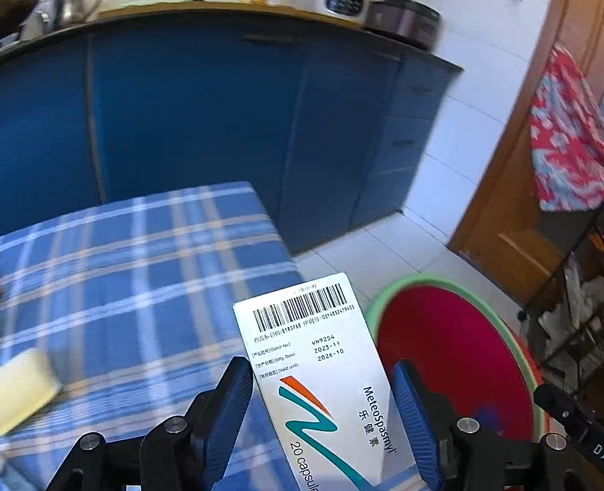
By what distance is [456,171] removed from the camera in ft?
3.96

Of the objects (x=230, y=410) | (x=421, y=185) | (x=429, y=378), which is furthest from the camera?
(x=421, y=185)

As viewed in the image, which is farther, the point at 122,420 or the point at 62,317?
the point at 62,317

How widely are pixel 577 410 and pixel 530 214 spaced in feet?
3.77

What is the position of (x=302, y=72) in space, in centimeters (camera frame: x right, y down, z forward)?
(-0.6, -41.2, 65.5)

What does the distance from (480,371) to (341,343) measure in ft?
1.14

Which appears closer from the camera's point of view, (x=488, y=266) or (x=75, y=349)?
(x=75, y=349)

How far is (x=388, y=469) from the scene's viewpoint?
3.62 inches

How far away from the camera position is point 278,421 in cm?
10.0

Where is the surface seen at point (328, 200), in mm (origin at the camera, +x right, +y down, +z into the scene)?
(87, -152, 1050)

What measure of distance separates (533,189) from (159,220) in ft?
4.05

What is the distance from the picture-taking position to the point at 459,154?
116.5 centimetres

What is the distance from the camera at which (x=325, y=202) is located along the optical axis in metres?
1.04

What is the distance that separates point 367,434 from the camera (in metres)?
0.10

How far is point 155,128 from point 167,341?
0.46 meters

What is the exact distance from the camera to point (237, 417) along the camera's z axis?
0.09 metres

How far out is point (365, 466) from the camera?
0.09 m

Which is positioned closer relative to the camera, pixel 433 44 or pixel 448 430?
pixel 448 430

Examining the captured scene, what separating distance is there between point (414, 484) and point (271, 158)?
0.74 m

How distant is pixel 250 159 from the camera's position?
72.5cm

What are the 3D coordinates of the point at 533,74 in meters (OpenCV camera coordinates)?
(0.819, -0.673, 0.775)

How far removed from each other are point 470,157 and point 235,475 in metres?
1.34

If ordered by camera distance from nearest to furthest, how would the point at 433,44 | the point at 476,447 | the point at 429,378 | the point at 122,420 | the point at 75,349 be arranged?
the point at 476,447, the point at 122,420, the point at 75,349, the point at 429,378, the point at 433,44
